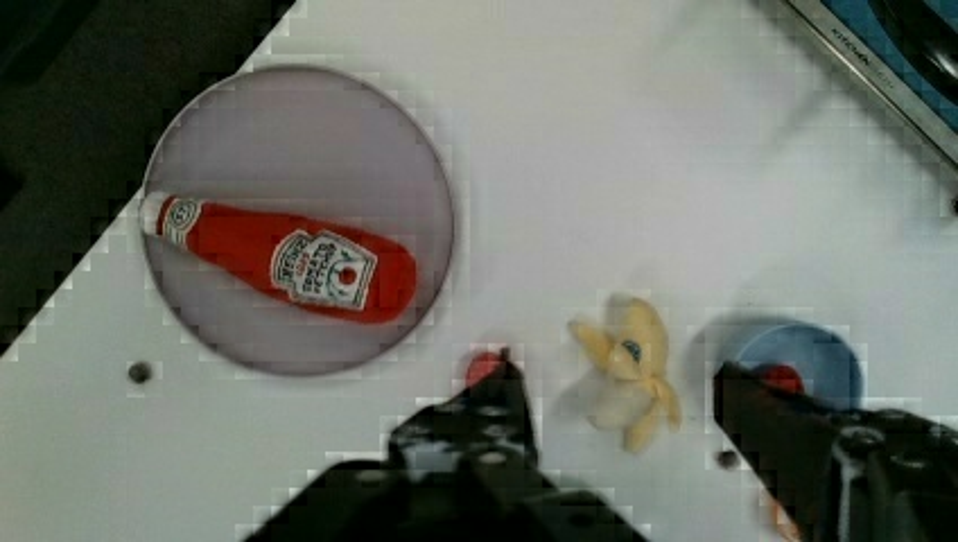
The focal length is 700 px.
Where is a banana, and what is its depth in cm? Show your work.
Pixel: (626, 366)
Opposite edges: (612, 306), (645, 445)
Apparent size = sqrt((645 - 612)^2 + (445 - 306)^2) = 143 px
True size: about 11.7 cm
Depth = focal length * true size / apparent size = 700 * 11.7 / 143 = 57.3 cm
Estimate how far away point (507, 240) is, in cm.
57.9
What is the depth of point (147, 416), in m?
0.566
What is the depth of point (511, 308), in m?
0.578
